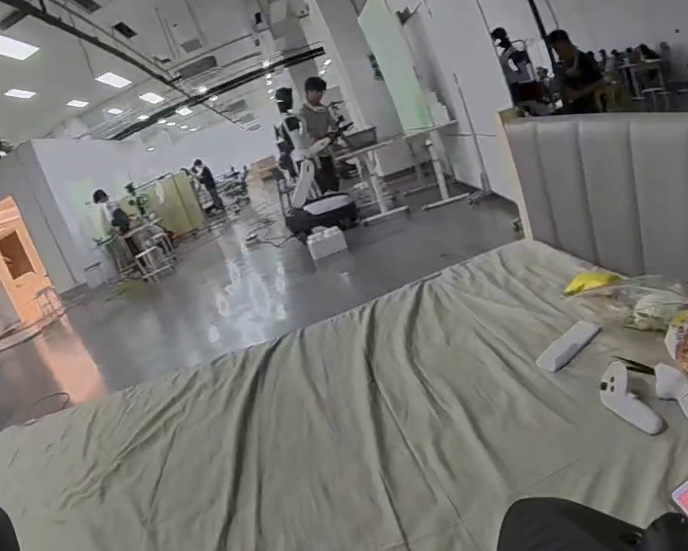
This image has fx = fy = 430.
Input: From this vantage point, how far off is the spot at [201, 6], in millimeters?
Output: 6736 mm
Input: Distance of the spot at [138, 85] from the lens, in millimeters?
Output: 6697 mm
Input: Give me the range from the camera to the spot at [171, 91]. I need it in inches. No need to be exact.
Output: 270 in
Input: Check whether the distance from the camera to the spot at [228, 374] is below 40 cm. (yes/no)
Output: no
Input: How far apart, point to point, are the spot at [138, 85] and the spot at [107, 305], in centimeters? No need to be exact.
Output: 426 cm
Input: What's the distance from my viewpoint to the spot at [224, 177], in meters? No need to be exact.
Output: 7.22 m
